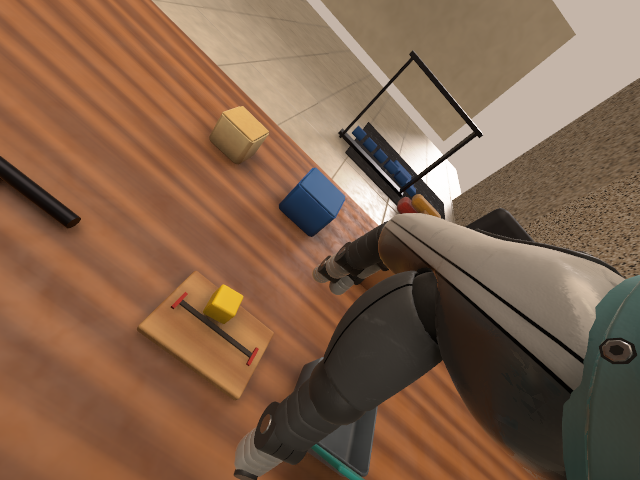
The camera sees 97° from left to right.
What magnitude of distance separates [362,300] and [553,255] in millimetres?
50

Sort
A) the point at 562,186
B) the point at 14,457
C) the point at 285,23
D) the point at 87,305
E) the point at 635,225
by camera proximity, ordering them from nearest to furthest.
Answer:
the point at 14,457 → the point at 87,305 → the point at 635,225 → the point at 562,186 → the point at 285,23

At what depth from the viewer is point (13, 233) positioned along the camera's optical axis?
0.862 ft

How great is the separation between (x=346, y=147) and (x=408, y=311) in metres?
2.989

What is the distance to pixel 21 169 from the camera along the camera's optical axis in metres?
0.294

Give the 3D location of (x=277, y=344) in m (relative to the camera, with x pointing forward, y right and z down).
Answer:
(0.378, -0.057, 0.140)

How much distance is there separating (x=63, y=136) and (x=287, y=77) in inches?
115.94

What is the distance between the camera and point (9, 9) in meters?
0.382

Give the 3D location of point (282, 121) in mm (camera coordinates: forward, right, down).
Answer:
(2304, -307, -970)

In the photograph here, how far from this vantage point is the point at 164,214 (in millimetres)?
371

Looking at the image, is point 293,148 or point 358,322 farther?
point 293,148

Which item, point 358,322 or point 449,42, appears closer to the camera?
point 358,322

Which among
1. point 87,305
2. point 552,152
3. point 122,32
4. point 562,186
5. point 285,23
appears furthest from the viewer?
point 285,23

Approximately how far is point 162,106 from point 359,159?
8.445 ft

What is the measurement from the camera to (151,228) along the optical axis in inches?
13.78

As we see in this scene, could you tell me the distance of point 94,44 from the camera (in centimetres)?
44.7

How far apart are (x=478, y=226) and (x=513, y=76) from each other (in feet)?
24.340

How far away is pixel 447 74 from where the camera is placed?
260.86 inches

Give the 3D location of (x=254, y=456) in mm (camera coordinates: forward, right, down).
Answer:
(110, -26, 85)

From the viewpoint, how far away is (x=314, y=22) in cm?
495.8

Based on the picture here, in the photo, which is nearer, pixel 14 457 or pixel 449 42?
pixel 14 457

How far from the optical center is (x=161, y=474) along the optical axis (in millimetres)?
242

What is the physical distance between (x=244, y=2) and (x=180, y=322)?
4079 millimetres
